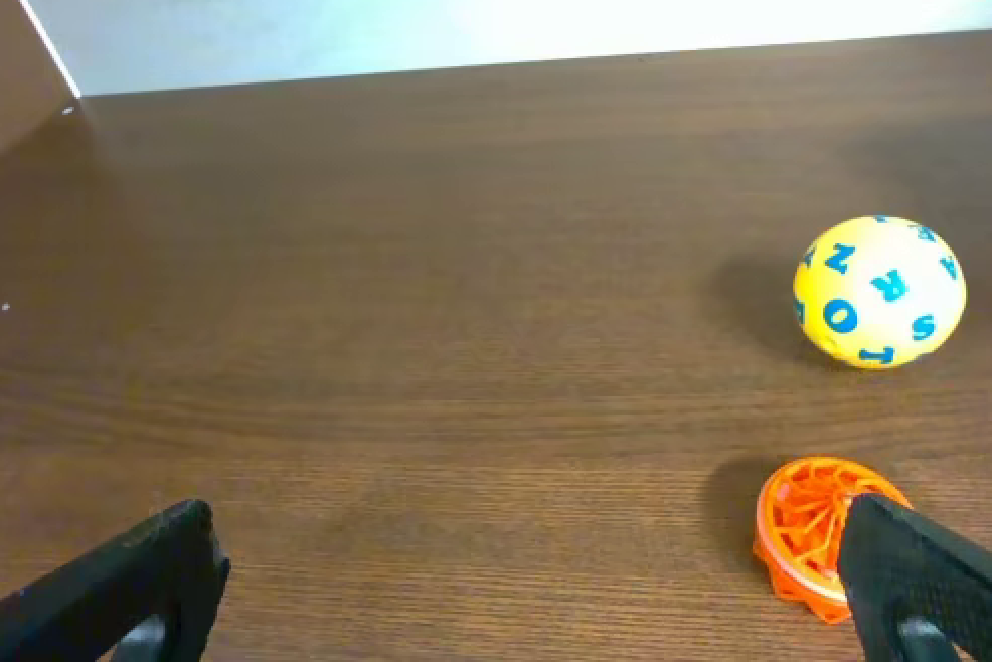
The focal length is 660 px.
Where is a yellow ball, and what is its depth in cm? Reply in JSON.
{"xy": [878, 276], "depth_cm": 25.4}
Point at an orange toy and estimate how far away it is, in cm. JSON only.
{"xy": [813, 483], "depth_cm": 22.7}
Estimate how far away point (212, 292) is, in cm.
38.7
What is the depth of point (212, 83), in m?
0.639
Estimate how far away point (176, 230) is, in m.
0.444
